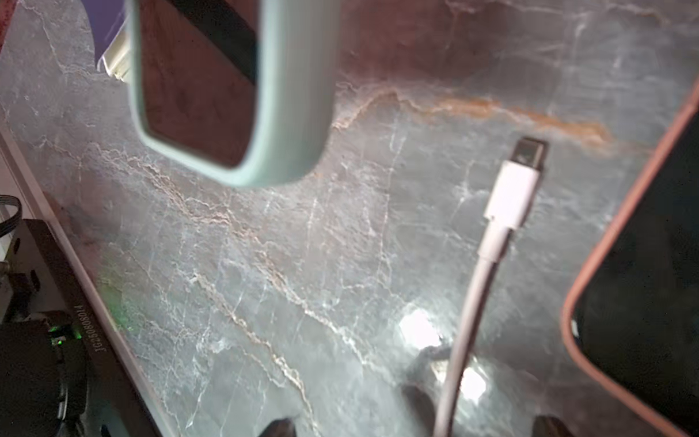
What's the distance to the surface at (11, 105) from the camera position, in centimetres? Return JSON.
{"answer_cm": 33}
How far is the surface at (614, 15) away from the surface at (626, 49), in centimetres? Return JSON.
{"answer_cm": 1}
Who's farther from the camera here, the surface at (8, 201) or the surface at (626, 164)? Return JSON.
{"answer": "surface at (8, 201)"}
Report the point-to-point distance between the surface at (156, 234) and the surface at (8, 201). Give it in centimetres. Return JSON.
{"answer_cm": 14}
Tell me the distance from the viewpoint to the surface at (394, 358). Give it in centimetres. Return JSON.
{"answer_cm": 13}
For my depth test, please say which of the surface at (626, 49) and the surface at (156, 234) is the farther object. Return JSON.
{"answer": "surface at (156, 234)"}
In three-dimensional space, how far apart are the surface at (394, 358) and the surface at (626, 164), in centimetres? Return JSON.
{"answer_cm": 9}
How far away from the viewer does the surface at (614, 15) sit, in centimetres? Return JSON.
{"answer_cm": 9}
